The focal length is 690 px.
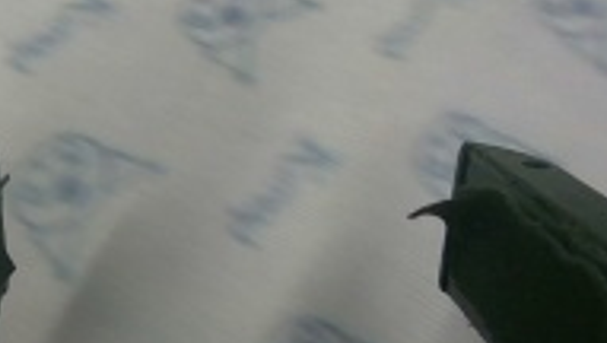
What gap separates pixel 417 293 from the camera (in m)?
0.144

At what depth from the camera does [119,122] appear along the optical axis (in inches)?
5.97

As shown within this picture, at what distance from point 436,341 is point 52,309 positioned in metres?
0.077

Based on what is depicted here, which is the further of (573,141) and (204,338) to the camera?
(573,141)

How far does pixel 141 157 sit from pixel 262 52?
0.129 feet

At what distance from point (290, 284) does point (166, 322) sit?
2.6 cm

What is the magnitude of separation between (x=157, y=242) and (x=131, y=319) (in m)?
0.017

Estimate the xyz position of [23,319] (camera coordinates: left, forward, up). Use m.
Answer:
(0.056, 0.130, -0.030)

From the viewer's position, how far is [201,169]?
14.9 centimetres

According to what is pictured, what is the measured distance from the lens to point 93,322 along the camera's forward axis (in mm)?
131

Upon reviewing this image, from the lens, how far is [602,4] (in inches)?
7.27

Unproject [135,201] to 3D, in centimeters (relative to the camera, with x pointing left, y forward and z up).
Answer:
(3.6, 14.4, -0.6)

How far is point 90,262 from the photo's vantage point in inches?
5.37

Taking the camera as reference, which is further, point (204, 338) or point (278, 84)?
point (278, 84)

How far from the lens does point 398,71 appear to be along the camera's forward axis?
168mm

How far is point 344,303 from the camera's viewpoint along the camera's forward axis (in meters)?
0.141

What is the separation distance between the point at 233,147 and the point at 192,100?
0.015 metres

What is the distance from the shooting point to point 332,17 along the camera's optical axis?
17.2 cm

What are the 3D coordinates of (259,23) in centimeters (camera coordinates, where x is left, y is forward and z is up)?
(1.1, 16.9, 3.6)

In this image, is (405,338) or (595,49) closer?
(405,338)
